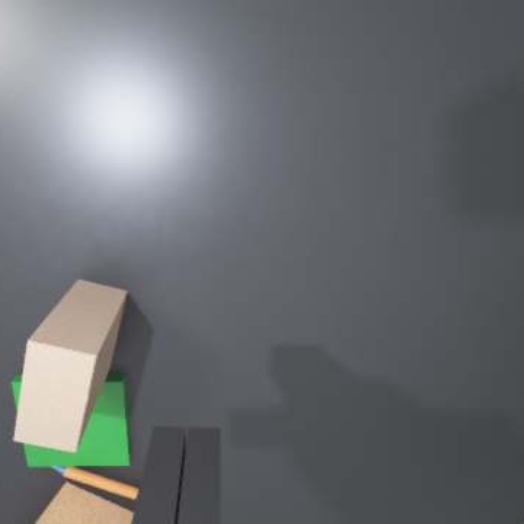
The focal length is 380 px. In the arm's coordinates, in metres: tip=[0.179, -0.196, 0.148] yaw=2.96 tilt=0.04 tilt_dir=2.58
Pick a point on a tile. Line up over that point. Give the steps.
Tile: pixel (99, 434)
Going straight down, the gripper lands at: (196, 275)
Gap right in the picture ≈ -0.090 m
Gap up in the picture ≈ -0.155 m
Picture right, in the arm's axes = (cos(yaw), sin(yaw)) = (cos(2.96), sin(2.96)) = (-0.984, 0.181)
Picture up, in the arm's axes = (-sin(yaw), cos(yaw)) = (-0.181, -0.984)
Move = gap right × picture right + gap up × picture up = -0.090 × (-0.984, 0.181) + (-0.155) × (-0.181, -0.984) = (0.117, 0.136) m
Goal = tip + move = (0.179, -0.196) + (0.117, 0.136) = (0.296, -0.060) m
Length of the move = √(0.117² + 0.136²) = 0.179 m
Lined up to begin with (within 0.02 m)? 0.179 ≥ 0.02, so no
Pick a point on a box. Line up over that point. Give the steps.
Box: pixel (69, 366)
Going straight down, the gripper lands at: (196, 275)
Gap right in the picture ≈ -0.074 m
Gap up in the picture ≈ -0.020 m
Picture right, in the arm's axes = (cos(yaw), sin(yaw)) = (cos(2.96), sin(2.96)) = (-0.984, 0.181)
Picture up, in the arm's axes = (-sin(yaw), cos(yaw)) = (-0.181, -0.984)
Move = gap right × picture right + gap up × picture up = -0.074 × (-0.984, 0.181) + (-0.020) × (-0.181, -0.984) = (0.076, 0.006) m
Goal = tip + move = (0.179, -0.196) + (0.076, 0.006) = (0.255, -0.190) m
Length of the move = √(0.076² + 0.006²) = 0.076 m
Lined up to begin with (within 0.02 m)? 0.076 ≥ 0.02, so no
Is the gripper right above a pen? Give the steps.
Pen: pixel (98, 481)
Going straight down, the gripper lands at: (196, 275)
Gap right in the picture ≈ -0.096 m
Gap up in the picture ≈ -0.213 m
Picture right, in the arm's axes = (cos(yaw), sin(yaw)) = (cos(2.96), sin(2.96)) = (-0.984, 0.181)
Picture up, in the arm's axes = (-sin(yaw), cos(yaw)) = (-0.181, -0.984)
Move = gap right × picture right + gap up × picture up = -0.096 × (-0.984, 0.181) + (-0.213) × (-0.181, -0.984) = (0.133, 0.192) m
Goal = tip + move = (0.179, -0.196) + (0.133, 0.192) = (0.312, -0.004) m
Length of the move = √(0.133² + 0.192²) = 0.234 m
Lined up (within 0.02 m)? 0.234 ≥ 0.02, so no
